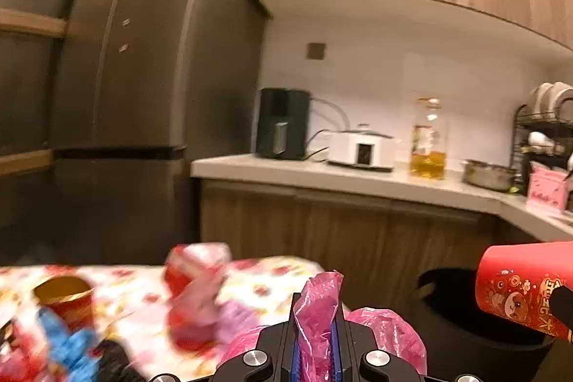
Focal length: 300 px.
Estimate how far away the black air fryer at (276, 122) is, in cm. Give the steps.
True size ≈ 20.0 cm
Edges: (258, 121), (307, 126)
Size in pixels = √((307 − 258)² + (126 − 121)²) = 49 px
Distance = focal length × true size / size in pixels = 300 × 20.0 / 49 = 122.4 cm
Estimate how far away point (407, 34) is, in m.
1.156
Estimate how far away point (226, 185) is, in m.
0.902
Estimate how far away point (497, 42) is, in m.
1.012
